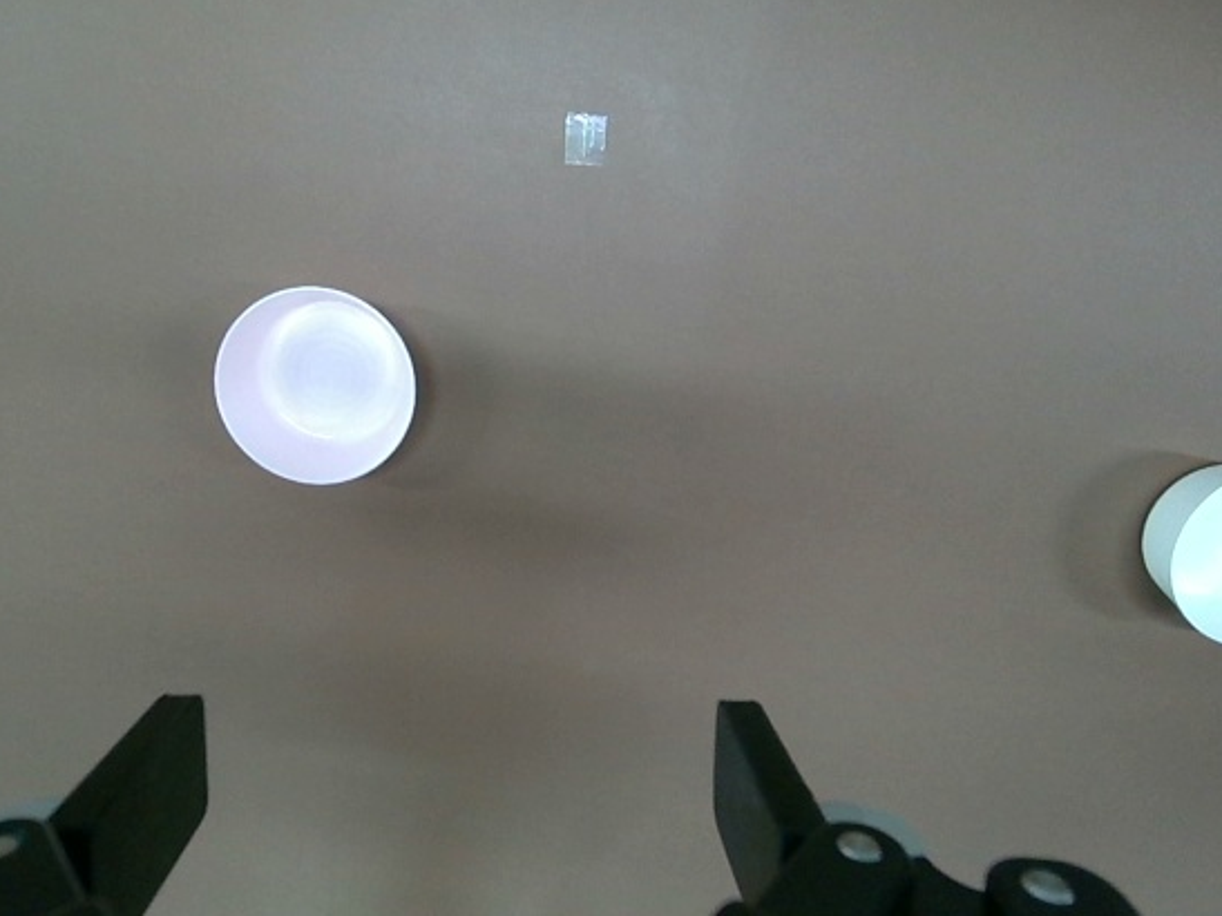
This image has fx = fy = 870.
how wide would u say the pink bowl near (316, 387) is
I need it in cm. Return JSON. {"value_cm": 13}
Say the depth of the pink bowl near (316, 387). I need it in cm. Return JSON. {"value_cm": 56}
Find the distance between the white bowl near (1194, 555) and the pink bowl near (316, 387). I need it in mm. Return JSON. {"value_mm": 569}
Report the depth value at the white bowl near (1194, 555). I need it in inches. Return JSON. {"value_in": 21}
